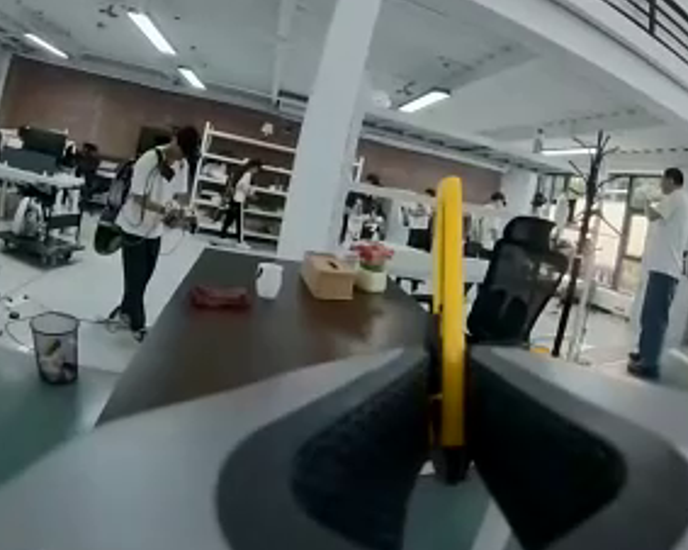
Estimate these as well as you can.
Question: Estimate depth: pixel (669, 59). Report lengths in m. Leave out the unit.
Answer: 1.79

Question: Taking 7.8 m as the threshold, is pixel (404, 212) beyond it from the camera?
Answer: Nope

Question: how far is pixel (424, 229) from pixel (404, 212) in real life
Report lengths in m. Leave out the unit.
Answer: 0.46

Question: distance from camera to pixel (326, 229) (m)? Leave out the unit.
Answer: 1.75

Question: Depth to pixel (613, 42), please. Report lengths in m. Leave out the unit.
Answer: 1.74

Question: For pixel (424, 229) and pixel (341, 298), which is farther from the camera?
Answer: pixel (424, 229)

